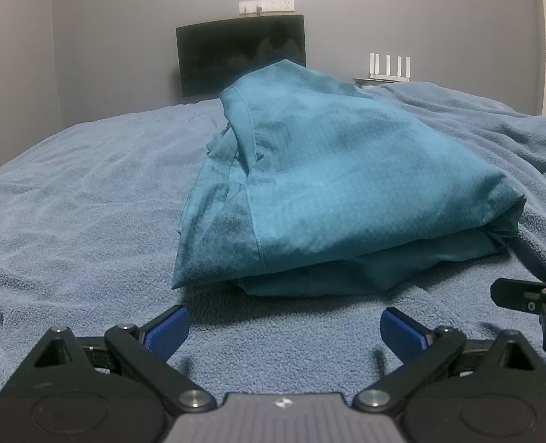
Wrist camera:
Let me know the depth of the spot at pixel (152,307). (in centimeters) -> around 20.1 centimeters
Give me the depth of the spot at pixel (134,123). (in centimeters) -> around 72.4 centimeters
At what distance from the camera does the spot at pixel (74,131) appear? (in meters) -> around 0.765 meters
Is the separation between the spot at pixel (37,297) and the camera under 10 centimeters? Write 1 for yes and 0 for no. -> 0
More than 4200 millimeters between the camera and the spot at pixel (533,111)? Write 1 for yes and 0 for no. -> 0
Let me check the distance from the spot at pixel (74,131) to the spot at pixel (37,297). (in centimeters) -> around 78.8 centimeters
